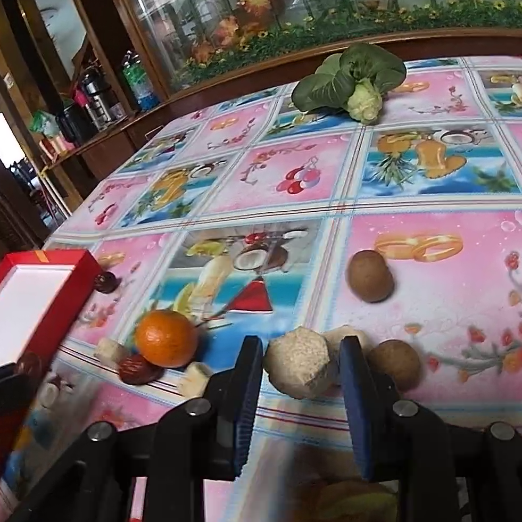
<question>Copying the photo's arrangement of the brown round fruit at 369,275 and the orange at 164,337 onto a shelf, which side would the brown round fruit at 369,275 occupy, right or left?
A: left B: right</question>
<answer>B</answer>
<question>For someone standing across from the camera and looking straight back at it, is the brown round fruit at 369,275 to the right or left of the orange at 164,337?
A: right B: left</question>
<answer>B</answer>
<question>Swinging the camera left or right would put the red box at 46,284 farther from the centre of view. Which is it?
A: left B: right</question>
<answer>B</answer>
